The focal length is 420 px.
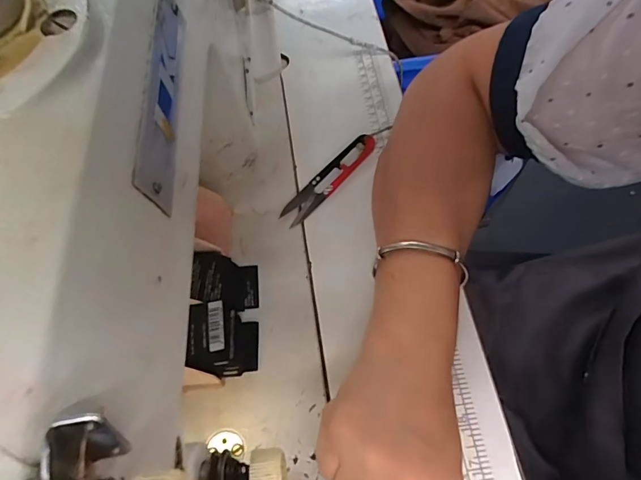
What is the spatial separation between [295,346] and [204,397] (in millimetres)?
72

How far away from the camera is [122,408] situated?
110 mm

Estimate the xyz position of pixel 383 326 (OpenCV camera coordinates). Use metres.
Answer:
(0.038, 0.052, 0.255)

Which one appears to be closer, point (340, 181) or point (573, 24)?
point (573, 24)

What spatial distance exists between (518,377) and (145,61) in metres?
0.46

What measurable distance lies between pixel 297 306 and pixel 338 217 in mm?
83

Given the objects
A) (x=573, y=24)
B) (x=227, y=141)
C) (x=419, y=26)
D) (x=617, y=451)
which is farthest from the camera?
(x=419, y=26)

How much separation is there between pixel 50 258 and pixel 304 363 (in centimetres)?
22.1

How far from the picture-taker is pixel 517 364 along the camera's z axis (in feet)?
1.49

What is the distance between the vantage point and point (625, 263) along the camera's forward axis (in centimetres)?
46.9

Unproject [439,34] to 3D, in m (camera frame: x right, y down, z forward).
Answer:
(0.163, -0.281, 0.578)

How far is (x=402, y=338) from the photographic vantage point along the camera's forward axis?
247 mm

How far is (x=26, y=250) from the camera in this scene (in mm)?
103

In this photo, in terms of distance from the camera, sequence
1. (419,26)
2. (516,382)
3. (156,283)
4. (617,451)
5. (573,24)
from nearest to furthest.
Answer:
1. (156,283)
2. (573,24)
3. (617,451)
4. (516,382)
5. (419,26)

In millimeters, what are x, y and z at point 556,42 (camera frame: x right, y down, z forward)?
(136, -114, 244)

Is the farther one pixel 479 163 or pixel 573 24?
pixel 479 163

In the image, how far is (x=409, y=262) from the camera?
266 millimetres

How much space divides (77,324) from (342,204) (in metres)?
0.27

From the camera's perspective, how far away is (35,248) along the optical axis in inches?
4.09

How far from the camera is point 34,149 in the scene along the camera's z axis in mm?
115

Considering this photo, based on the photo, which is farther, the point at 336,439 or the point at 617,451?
the point at 617,451

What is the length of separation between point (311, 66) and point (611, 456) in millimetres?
451

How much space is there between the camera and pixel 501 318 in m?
0.47
